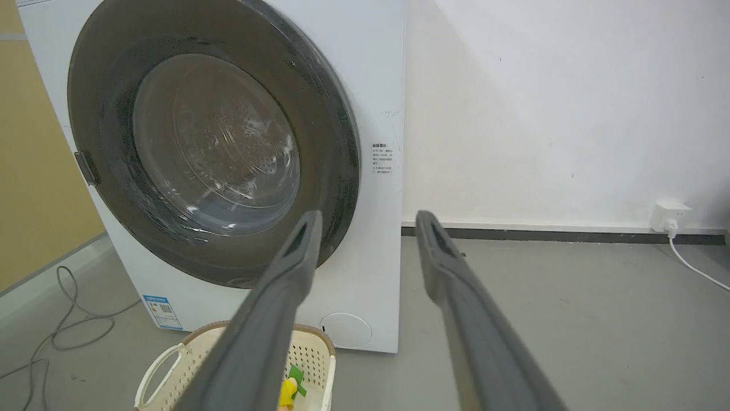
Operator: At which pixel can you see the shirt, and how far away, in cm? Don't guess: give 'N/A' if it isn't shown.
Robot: N/A
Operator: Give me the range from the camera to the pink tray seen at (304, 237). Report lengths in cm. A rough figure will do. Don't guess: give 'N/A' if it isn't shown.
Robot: N/A
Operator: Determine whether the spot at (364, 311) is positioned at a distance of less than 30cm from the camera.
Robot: No.
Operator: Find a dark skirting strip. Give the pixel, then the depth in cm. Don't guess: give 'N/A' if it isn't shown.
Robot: (542, 233), 99cm
